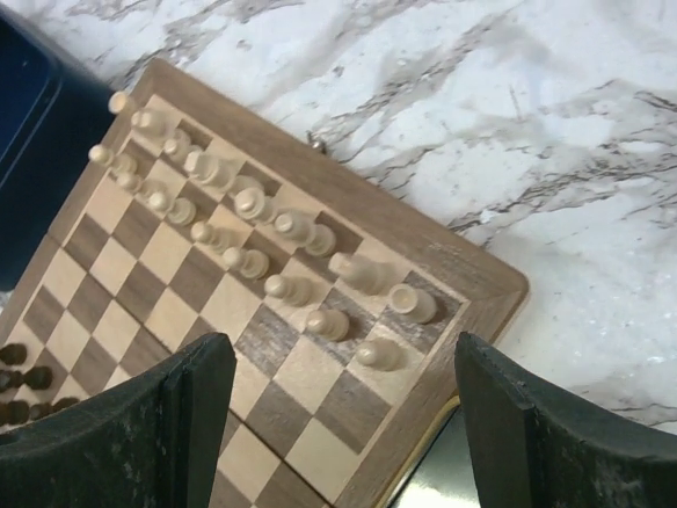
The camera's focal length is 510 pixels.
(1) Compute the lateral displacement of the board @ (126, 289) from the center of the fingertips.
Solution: left by 14.1 cm
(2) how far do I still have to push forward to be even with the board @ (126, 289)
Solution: 11.7 cm
